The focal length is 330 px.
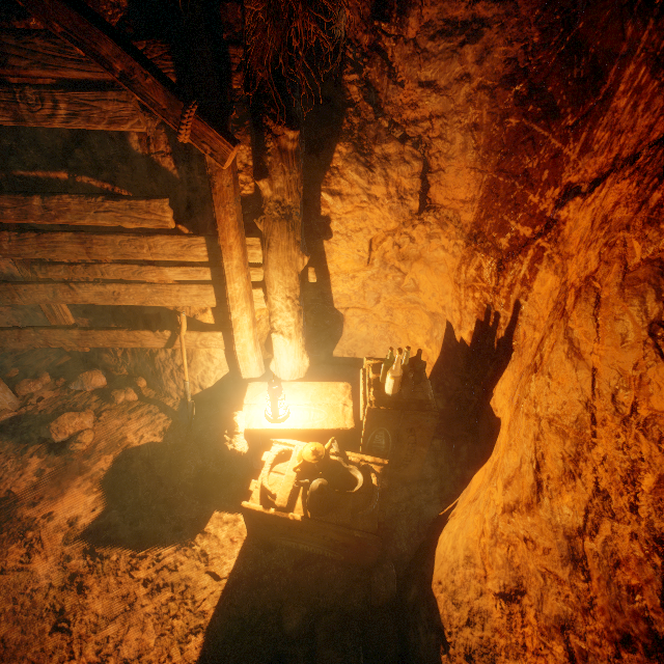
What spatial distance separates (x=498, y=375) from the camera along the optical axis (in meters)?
2.50

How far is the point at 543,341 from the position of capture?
161cm

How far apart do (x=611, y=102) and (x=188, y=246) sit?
9.57 ft

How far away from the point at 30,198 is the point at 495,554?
4053 mm

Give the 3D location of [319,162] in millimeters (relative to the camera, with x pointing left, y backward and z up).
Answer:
(113, -2883, 1473)

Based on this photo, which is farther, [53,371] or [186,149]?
[53,371]

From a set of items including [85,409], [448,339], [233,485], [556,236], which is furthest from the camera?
[85,409]

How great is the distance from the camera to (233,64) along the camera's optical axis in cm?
218

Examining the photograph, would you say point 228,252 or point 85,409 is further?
point 85,409

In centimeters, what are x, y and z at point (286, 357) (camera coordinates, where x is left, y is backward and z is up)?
(46, -335, -26)

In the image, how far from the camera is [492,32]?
2176 mm

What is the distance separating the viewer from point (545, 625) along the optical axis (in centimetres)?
150

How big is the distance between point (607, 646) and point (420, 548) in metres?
1.67

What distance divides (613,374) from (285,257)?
2.20 metres

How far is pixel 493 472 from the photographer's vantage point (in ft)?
6.80

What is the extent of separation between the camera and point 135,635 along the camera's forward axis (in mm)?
2301

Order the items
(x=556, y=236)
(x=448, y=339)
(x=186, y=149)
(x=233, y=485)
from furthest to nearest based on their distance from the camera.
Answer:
1. (x=448, y=339)
2. (x=233, y=485)
3. (x=186, y=149)
4. (x=556, y=236)

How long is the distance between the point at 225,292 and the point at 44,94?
1804 millimetres

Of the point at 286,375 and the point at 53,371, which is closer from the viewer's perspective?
the point at 286,375

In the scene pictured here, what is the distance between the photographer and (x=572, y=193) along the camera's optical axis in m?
1.72

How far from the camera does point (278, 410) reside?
295 centimetres

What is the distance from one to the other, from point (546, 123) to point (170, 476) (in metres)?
4.01

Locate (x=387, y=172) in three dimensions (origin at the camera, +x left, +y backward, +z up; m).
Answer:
(-0.49, -2.91, 1.40)
